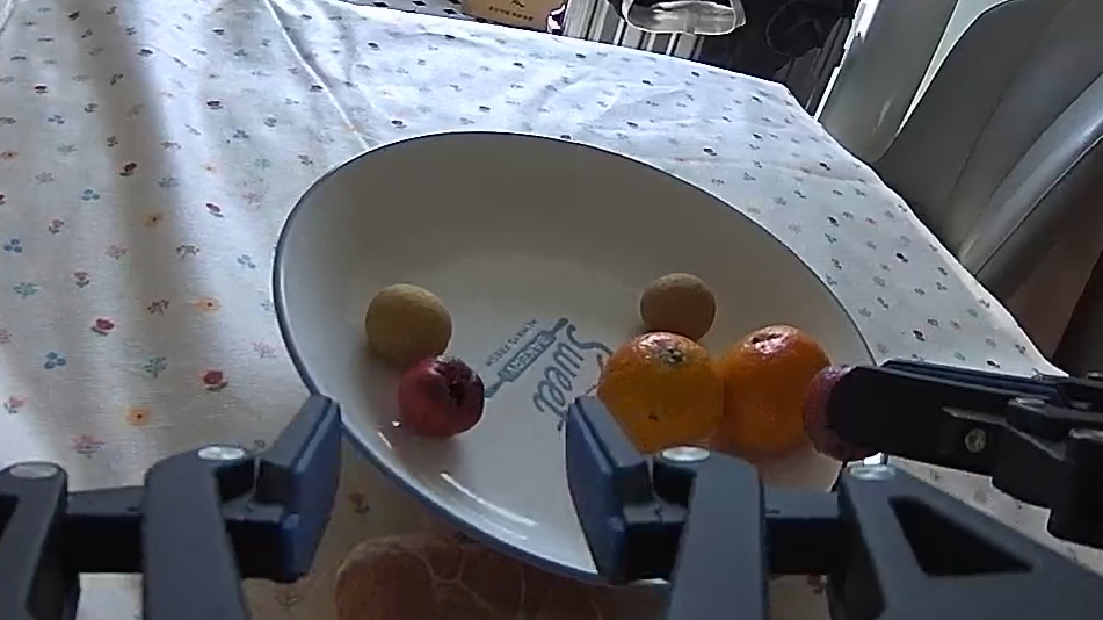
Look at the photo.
> Estimate the width of the small red fruit near (x=438, y=396): is it above 1 cm? Yes or no?
Yes
> For reaching the small red fruit near (x=438, y=396), does the white plate near (x=352, y=239) go up or down in the picture?
Down
> which way would the white plate near (x=352, y=239) have to go, left or right, to be in the middle of the frame horizontally?
Right
